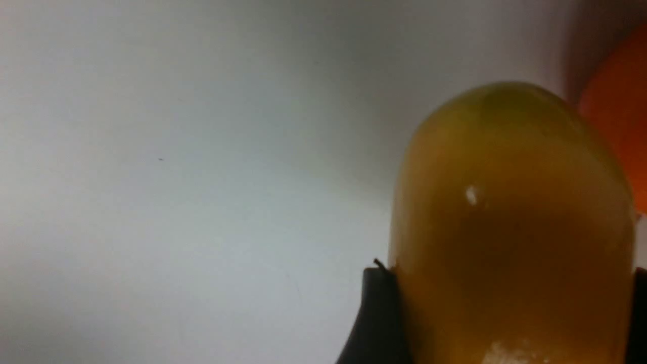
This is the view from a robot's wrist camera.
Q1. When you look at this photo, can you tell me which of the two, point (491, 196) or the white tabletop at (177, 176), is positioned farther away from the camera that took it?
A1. the white tabletop at (177, 176)

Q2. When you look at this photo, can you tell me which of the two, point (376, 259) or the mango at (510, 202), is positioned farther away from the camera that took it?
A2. point (376, 259)

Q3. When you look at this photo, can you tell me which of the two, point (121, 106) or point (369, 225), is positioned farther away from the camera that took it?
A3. point (369, 225)

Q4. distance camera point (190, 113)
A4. 6.2 inches

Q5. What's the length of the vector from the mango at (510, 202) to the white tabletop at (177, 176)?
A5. 4.6 inches

